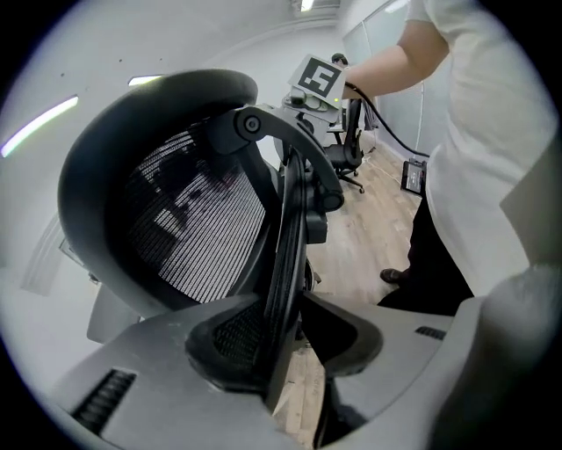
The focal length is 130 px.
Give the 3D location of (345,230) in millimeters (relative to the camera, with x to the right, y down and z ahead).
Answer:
(650, 55, 1284)

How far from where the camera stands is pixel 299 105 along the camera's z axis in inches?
7.49

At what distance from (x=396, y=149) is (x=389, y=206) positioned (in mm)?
1424

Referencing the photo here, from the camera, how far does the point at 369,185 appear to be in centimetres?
152.2

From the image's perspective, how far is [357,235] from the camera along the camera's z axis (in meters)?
1.205

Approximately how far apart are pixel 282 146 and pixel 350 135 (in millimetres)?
1257

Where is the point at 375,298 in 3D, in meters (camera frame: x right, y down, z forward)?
(0.730, 0.575, 0.834)

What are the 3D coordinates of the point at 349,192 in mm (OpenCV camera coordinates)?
(863, -421, 1581)

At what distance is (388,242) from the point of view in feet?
3.393

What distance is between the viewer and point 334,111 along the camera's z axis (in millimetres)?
181

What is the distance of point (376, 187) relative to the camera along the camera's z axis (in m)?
1.460

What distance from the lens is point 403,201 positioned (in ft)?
3.893

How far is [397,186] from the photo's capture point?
133.1cm

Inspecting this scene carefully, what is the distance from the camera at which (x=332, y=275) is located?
1.070m
